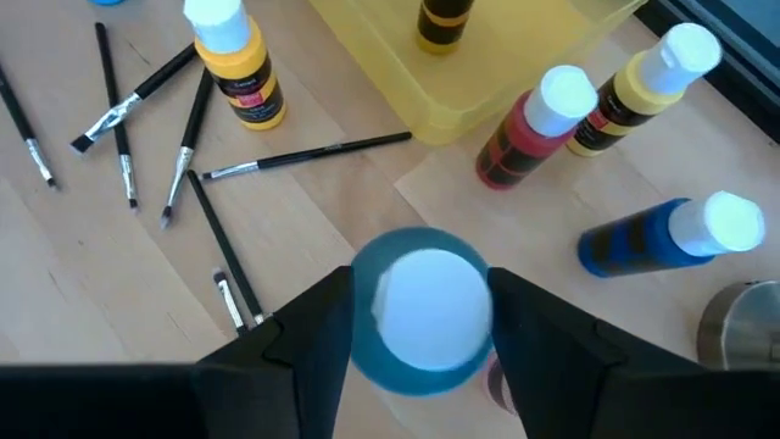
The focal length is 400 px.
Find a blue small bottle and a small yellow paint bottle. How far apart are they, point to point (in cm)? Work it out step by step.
Blue small bottle: at (678, 233), depth ≈ 18.4 cm
Small yellow paint bottle: at (646, 87), depth ≈ 20.7 cm
Difference in the image plane ≈ 7.6 cm
Depth difference = 20.7 - 18.4 = 2.3 cm
Total distance = √(difference in the image plane² + depth difference²) = √(7.6² + 2.3²) = 7.9 cm
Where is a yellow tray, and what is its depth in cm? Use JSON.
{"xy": [445, 92], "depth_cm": 28.5}
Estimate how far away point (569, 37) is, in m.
0.30
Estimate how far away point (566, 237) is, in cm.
26.5
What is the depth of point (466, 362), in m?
0.09
